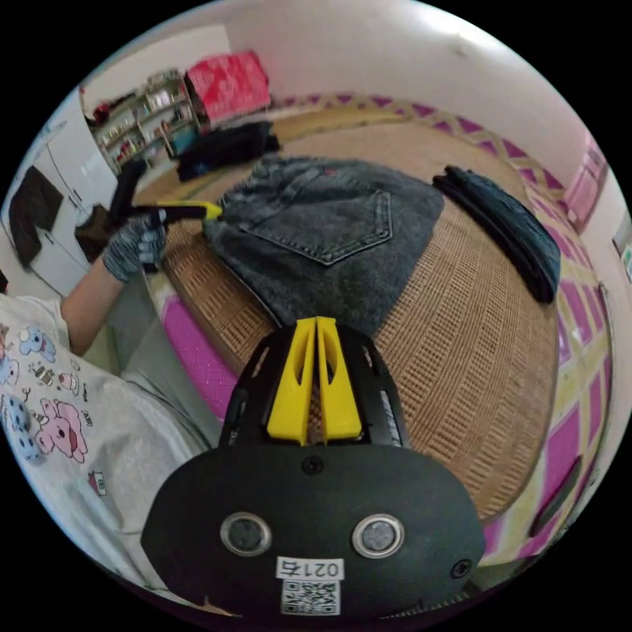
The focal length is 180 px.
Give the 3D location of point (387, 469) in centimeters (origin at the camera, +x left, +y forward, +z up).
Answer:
(-2.0, 4.1, -4.3)

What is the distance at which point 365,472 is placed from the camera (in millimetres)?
41

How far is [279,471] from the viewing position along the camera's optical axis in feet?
0.137

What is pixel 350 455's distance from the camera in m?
0.046

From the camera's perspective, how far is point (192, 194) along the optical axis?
399 millimetres

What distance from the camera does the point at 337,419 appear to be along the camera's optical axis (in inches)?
2.49

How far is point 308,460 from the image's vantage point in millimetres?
46

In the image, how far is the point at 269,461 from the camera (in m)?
0.044

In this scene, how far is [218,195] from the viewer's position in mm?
365

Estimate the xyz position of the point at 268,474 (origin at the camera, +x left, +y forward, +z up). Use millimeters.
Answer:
(14, 41, -43)

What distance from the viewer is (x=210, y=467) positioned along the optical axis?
0.040 metres

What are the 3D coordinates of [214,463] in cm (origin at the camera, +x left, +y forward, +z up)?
(3.2, 4.2, -4.3)
